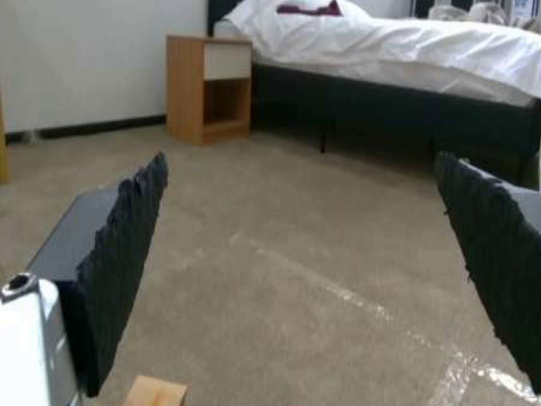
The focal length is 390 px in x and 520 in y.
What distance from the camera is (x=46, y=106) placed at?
198.4cm

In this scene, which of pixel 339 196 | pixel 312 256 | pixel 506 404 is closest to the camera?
pixel 506 404

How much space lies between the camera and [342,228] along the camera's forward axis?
1.356 metres

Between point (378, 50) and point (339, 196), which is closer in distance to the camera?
point (339, 196)

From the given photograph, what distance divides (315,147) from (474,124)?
891 millimetres

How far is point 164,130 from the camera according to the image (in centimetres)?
238.1

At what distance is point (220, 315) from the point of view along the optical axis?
91.3 centimetres

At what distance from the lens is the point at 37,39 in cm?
190.7

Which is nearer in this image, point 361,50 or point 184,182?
point 184,182

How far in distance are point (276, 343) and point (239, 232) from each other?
477 mm

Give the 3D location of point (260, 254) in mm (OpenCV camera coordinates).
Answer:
(-30, 114, 1165)

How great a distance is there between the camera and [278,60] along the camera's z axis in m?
2.279

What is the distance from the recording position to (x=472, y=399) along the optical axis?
29.50 inches

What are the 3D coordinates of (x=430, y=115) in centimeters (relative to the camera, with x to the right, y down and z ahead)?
(74.1, -30.5, 179.6)

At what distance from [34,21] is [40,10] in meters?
0.049

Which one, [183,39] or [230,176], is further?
[183,39]

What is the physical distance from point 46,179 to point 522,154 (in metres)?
1.936

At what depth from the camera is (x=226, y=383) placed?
0.740 metres

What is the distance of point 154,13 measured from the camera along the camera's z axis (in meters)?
2.359

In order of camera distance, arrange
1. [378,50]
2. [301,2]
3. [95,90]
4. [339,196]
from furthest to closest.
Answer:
1. [301,2]
2. [95,90]
3. [378,50]
4. [339,196]

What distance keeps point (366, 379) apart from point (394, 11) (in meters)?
4.586

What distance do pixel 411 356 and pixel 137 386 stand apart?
0.555 m

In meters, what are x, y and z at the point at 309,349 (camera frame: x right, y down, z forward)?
(0.082, 0.232, 0.835)
